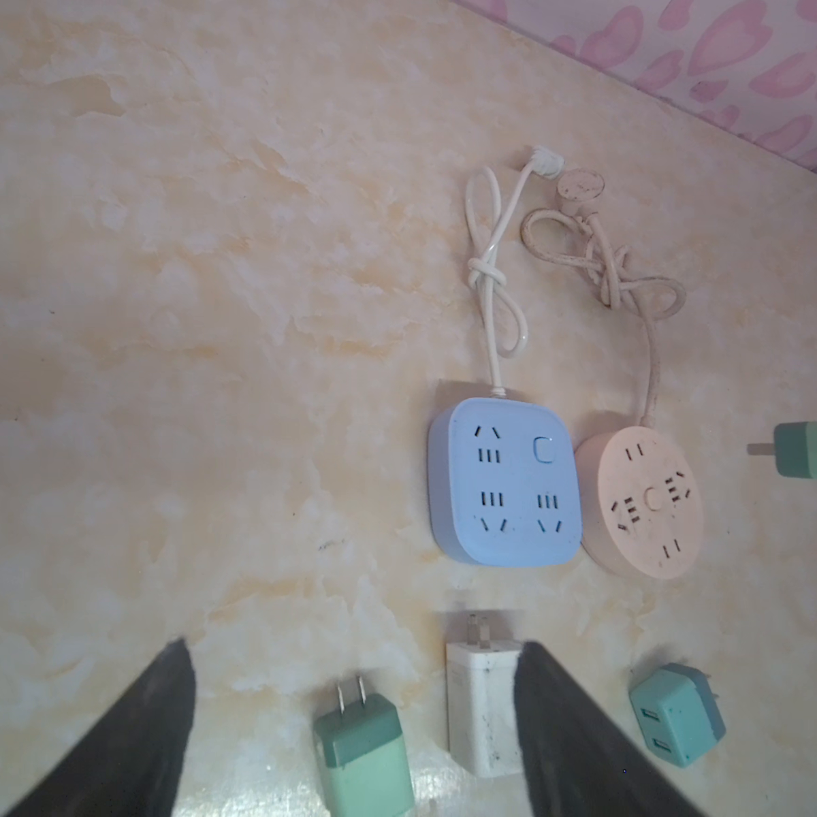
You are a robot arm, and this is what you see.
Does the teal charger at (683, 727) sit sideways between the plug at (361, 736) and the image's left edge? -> No
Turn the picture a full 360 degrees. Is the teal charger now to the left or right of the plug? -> Right
